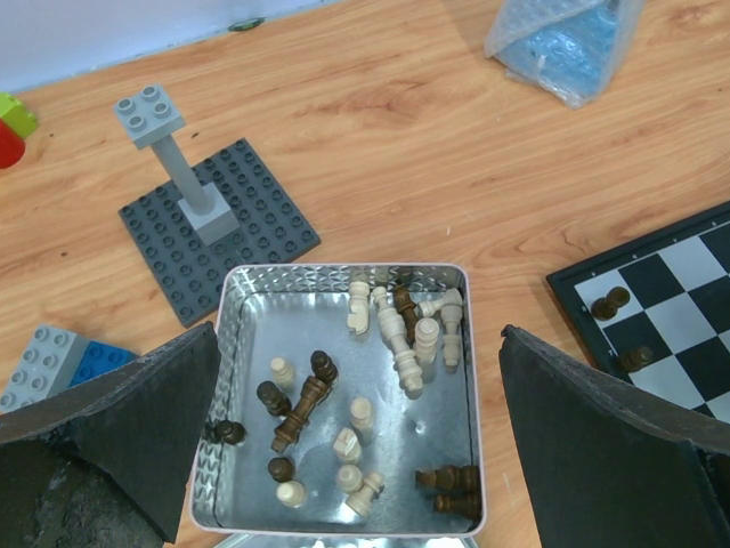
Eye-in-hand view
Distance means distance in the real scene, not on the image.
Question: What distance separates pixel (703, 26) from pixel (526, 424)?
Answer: 541 mm

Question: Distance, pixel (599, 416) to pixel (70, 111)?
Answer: 547 mm

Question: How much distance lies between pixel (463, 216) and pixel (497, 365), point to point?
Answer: 127 mm

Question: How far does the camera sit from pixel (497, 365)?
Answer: 364 mm

